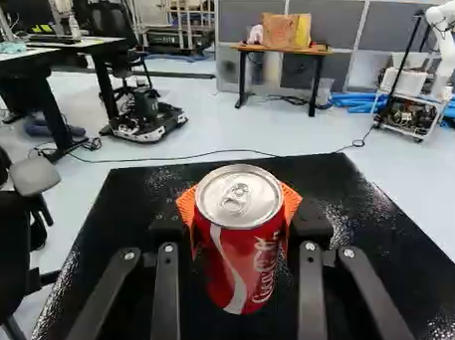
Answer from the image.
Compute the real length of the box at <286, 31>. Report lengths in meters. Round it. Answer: 0.42
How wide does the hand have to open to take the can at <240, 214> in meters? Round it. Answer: 0.05
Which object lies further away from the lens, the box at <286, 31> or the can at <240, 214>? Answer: box
